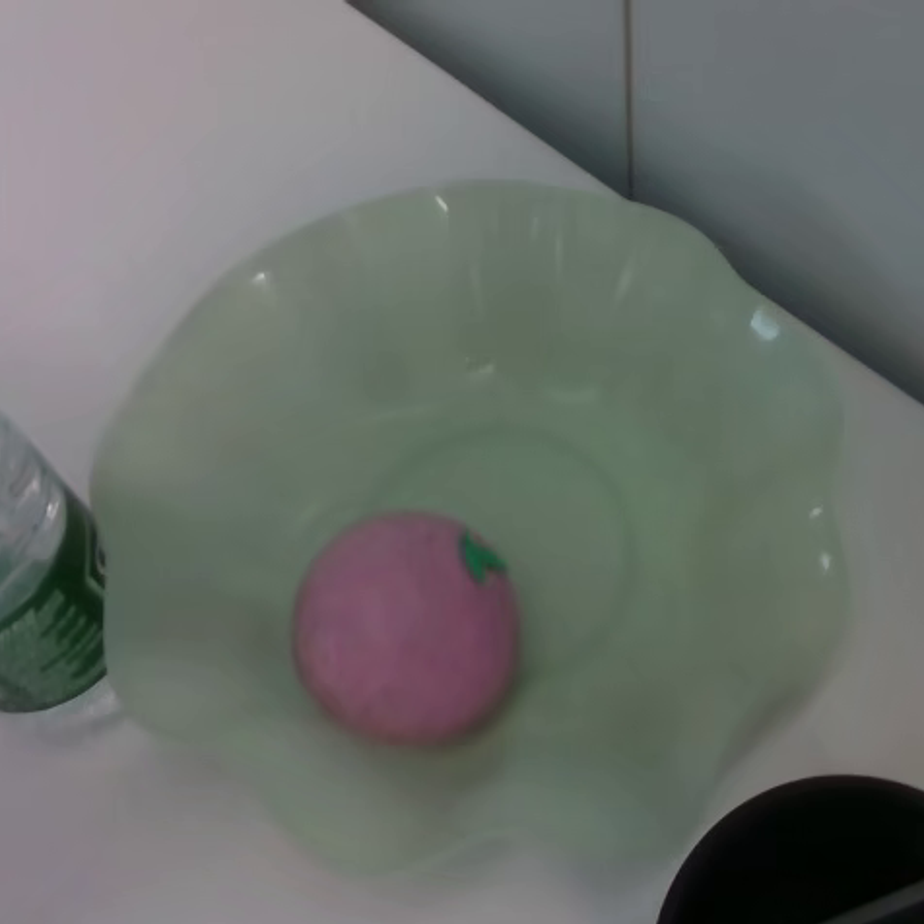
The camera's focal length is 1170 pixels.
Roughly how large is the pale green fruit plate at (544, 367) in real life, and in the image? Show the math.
True size ≈ 20.7 cm
Edges: (105, 540), (830, 508)
Size in the image = sqrt((830 - 105)^2 + (540 - 508)^2) = 726 px
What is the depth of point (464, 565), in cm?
32.6
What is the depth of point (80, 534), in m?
0.308
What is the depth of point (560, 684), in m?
0.360
